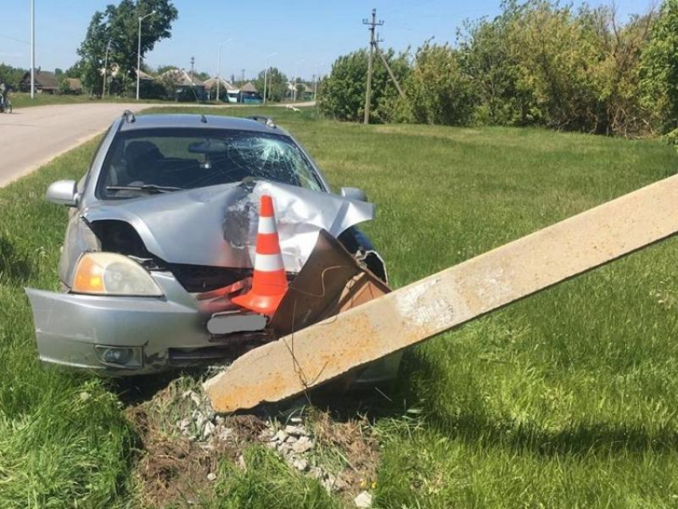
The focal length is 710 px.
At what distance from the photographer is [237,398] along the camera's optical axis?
311cm

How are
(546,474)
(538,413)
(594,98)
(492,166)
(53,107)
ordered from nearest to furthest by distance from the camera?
(546,474) → (538,413) → (492,166) → (594,98) → (53,107)

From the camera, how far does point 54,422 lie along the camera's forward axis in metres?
3.11

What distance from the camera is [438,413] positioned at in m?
3.56

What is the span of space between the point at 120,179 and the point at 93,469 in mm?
2179

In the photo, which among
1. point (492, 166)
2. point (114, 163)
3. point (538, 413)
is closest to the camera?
point (538, 413)

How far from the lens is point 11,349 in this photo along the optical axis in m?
3.82

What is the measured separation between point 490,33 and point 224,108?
887 inches

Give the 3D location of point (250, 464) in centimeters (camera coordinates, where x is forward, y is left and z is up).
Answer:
(295, 37, -87)

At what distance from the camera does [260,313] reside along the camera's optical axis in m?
3.41

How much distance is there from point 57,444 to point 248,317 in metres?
0.97

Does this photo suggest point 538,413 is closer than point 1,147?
Yes

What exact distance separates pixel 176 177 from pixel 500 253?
275cm

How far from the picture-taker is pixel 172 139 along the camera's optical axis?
16.7 feet

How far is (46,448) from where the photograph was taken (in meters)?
2.95

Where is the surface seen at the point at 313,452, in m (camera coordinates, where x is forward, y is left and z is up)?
(3.10, 0.11, -0.86)

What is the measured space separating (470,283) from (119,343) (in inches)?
61.9

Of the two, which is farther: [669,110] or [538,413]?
[669,110]

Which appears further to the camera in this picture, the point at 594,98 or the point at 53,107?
the point at 53,107

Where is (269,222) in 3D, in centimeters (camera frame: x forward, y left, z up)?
(359, 35, 16)

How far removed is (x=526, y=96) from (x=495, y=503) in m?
39.0

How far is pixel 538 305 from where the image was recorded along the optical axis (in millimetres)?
5453

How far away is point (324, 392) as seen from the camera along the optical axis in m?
3.50
